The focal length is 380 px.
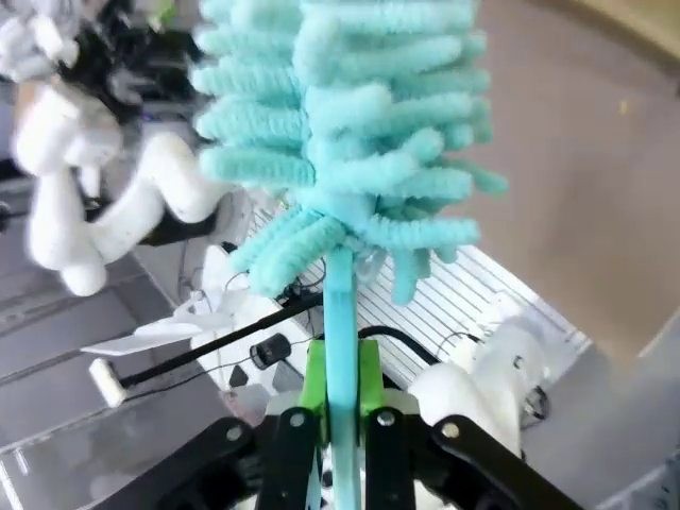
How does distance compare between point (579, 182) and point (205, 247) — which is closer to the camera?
point (579, 182)

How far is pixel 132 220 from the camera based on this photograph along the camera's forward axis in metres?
0.839

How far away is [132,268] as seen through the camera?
4.071 m

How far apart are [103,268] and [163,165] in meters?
0.298

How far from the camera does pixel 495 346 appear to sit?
69.9 centimetres

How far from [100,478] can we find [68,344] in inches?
52.69

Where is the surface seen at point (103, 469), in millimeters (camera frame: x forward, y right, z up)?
(2426, -1955, -1704)

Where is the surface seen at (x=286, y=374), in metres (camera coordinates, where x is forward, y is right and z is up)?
(1.163, -0.168, -0.349)

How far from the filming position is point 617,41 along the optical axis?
41.4 cm

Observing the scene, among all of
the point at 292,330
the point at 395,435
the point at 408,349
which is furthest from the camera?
the point at 292,330

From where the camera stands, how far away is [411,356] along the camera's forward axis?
99.6 cm

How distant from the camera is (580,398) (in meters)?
0.998

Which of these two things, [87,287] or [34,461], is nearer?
[87,287]

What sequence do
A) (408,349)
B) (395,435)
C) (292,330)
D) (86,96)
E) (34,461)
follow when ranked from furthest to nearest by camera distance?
1. (34,461)
2. (292,330)
3. (408,349)
4. (86,96)
5. (395,435)

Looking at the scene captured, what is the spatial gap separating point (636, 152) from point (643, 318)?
0.273 m

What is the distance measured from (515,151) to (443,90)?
56.6 centimetres

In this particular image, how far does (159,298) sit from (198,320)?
3.329 metres

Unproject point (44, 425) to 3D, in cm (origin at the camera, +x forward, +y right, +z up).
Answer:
(233.3, -249.2, -136.7)

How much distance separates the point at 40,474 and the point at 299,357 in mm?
2770

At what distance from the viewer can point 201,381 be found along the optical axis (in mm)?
3509

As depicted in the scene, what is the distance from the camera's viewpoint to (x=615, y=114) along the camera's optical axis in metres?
0.457

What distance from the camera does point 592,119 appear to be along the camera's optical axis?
0.484m
